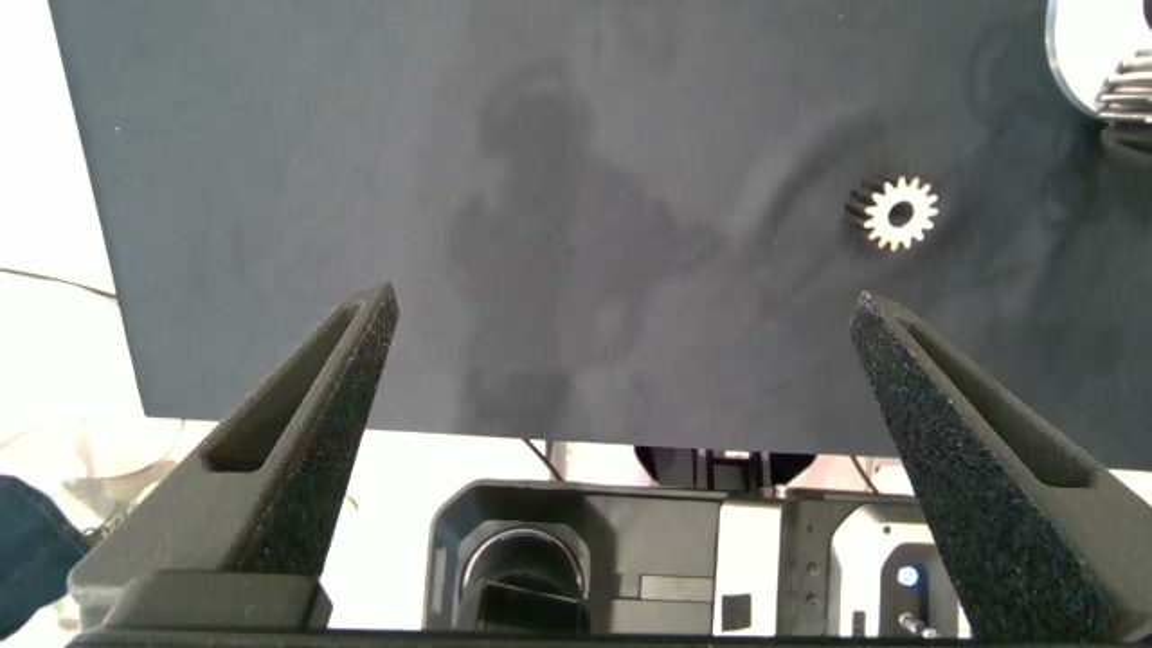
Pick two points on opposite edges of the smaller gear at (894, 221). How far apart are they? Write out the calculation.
Physical size ≈ 4.0 cm
Edge pixels: (888, 180), (898, 248)
Size in pixels = sqrt((898 - 888)^2 + (248 - 180)^2) = 69 px
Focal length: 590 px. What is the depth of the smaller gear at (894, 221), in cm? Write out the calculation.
Distance = focal length * physical size / size in pixels = 590 * 4.0 / 69 = 34.2 cm
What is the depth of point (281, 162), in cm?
33.1
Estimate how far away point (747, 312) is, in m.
0.38
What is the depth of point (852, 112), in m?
0.34
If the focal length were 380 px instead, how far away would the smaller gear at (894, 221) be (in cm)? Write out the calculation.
Distance = focal length * physical size / size in pixels = 380 * 4.0 / 69 = 22.0 cm
